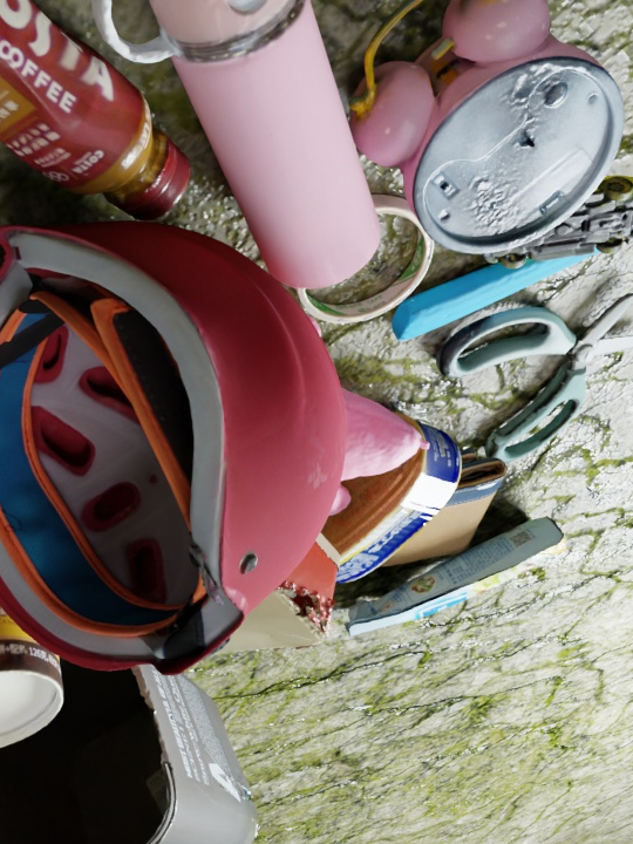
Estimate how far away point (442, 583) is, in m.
0.876
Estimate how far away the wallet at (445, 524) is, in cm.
83.4
